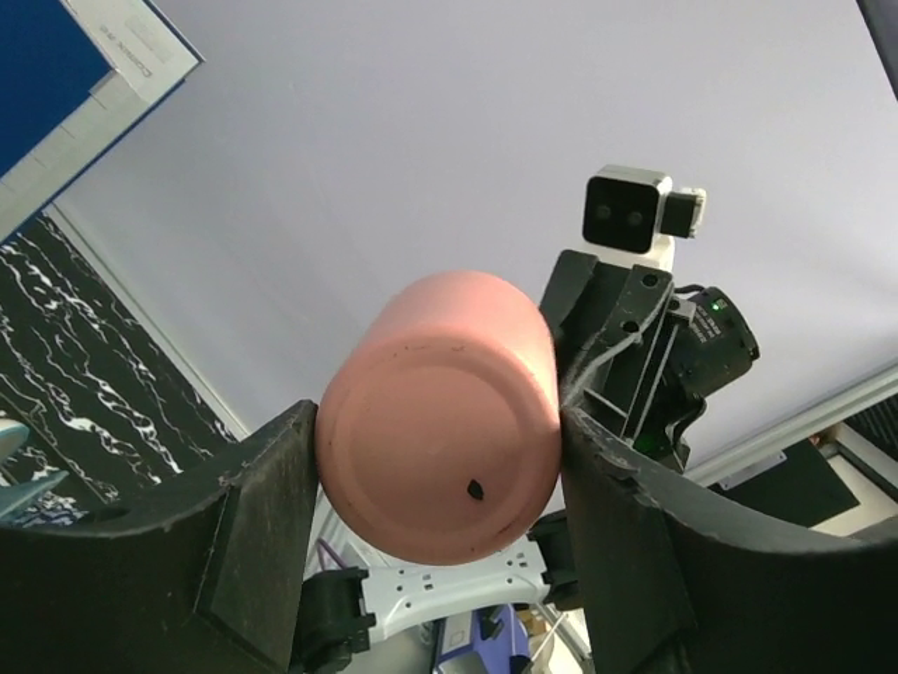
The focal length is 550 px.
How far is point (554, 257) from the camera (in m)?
0.768
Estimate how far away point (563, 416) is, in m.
0.141
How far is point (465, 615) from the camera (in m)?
0.890
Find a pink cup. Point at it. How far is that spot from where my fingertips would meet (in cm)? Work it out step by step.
Where the fingertips would meet: at (444, 413), depth ~ 14.9 cm
Pink cup: at (438, 428), depth ~ 12.9 cm
Forward = object depth - fingertip depth = 12.9 - 14.9 = -2.0 cm
Right of the fingertips ~ -0.1 cm
Down from the fingertips ~ 0.1 cm
Total distance = sqrt(forward**2 + right**2 + down**2) = sqrt((-2.0)**2 + (-0.1)**2 + 0.1**2) = 2.0 cm
